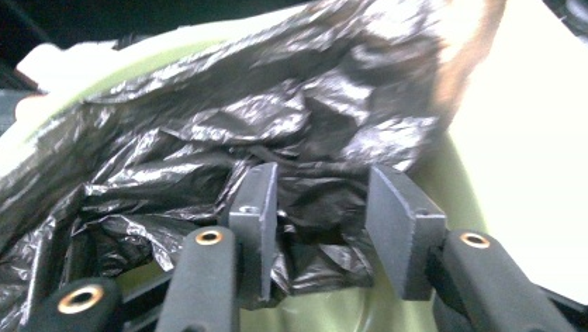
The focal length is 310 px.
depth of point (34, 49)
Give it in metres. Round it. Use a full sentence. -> The range from the camera to point (34, 49) is 1.07 metres.
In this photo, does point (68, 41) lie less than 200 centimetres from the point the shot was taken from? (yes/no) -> yes
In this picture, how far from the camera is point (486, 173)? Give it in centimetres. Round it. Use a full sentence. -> Along the camera's viewing axis, point (486, 173) is 31 centimetres out.
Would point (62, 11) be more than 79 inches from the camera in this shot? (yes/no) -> no
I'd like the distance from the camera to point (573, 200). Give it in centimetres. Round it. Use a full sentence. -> The camera is separated from point (573, 200) by 29 centimetres.
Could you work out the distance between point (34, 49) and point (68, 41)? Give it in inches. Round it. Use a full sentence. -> distance from point (34, 49) to point (68, 41) is roughly 4 inches
